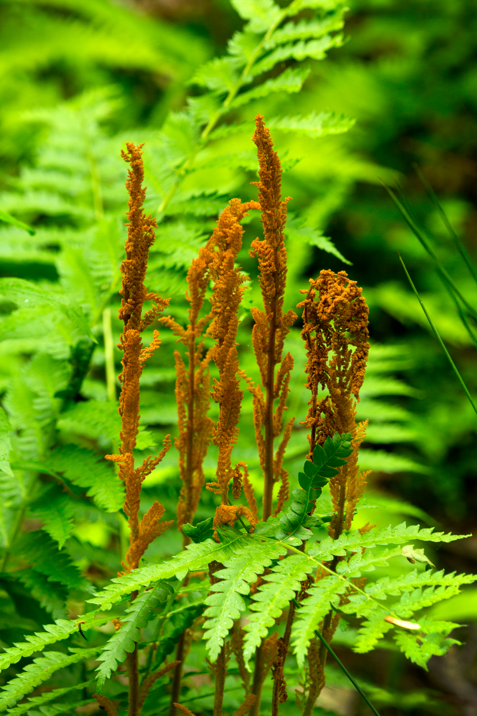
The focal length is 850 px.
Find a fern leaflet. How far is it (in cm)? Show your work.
Position in the image: (168, 568)
Endpoints: (88, 601), (247, 536)
Apparent size = sqrt((247 - 88)**2 + (601 - 536)**2) = 172 px
Real size ~ 6.9 cm
Depth = focal length * real size / apparent size = 850 * 6.9 / 172 = 34.1 cm
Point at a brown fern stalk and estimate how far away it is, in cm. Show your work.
Position in the image: (269, 325)
Endpoints: (256, 707), (260, 114)
Apparent size = sqrt((260 - 256)**2 + (707 - 114)**2) = 593 px
Real size ~ 25.6 cm
Depth = focal length * real size / apparent size = 850 * 25.6 / 593 = 36.7 cm
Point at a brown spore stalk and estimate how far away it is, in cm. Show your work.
Position in the image: (137, 360)
Endpoints: (130, 142), (137, 564)
Apparent size = sqrt((137 - 130)**2 + (564 - 142)**2) = 422 px
Real size ~ 17.9 cm
Depth = focal length * real size / apparent size = 850 * 17.9 / 422 = 36.1 cm
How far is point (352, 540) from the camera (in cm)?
34.9
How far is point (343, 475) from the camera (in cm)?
36.2
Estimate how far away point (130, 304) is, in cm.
35.9
